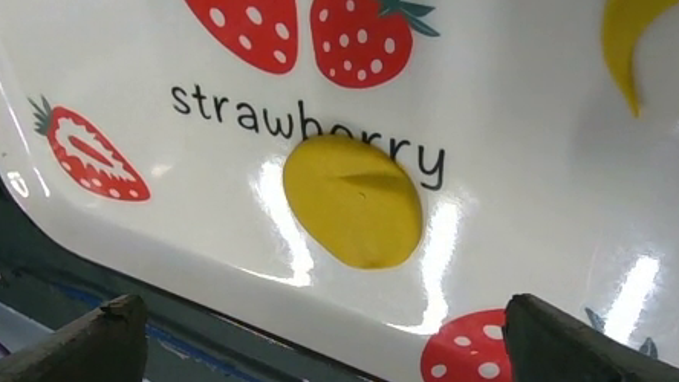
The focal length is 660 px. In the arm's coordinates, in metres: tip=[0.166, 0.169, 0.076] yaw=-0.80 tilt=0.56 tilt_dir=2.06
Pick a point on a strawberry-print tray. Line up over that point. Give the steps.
Strawberry-print tray: pixel (199, 9)
Going straight down, the gripper lands at: (448, 150)
Error right in the picture ≈ -0.088 m
Error up in the picture ≈ 0.024 m
Picture right, in the arm's axes = (cos(yaw), sin(yaw)) = (cos(-0.80), sin(-0.80)) = (0.697, -0.717)
Picture up, in the arm's axes = (-sin(yaw), cos(yaw)) = (0.717, 0.697)
Move = error right × picture right + error up × picture up = -0.088 × (0.697, -0.717) + 0.024 × (0.717, 0.697) = (-0.044, 0.080) m
Target = tip + move = (0.166, 0.169) + (-0.044, 0.080) = (0.122, 0.249) m
Distance to move = √((-0.044)² + 0.080²) = 0.091 m
Lined up already (within 0.02 m)? 0.091 ≥ 0.02, so no
